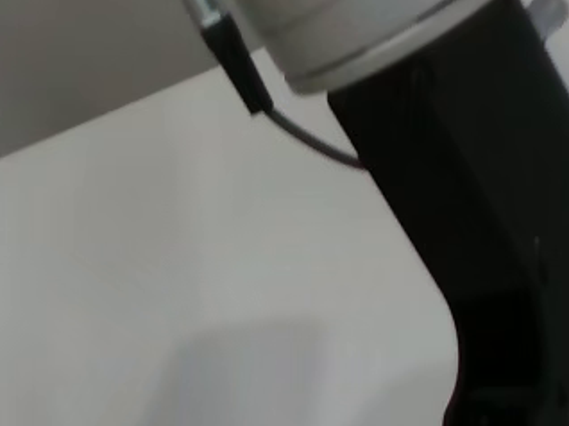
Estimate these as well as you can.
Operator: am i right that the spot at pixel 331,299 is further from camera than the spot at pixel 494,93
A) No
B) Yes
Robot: B) Yes
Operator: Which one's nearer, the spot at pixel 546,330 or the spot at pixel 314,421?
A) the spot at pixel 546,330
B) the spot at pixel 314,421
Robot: A) the spot at pixel 546,330
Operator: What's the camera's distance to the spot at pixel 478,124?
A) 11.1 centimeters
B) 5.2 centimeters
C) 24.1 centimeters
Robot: C) 24.1 centimeters
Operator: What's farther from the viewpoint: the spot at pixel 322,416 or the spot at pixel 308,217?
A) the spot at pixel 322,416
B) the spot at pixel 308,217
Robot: B) the spot at pixel 308,217
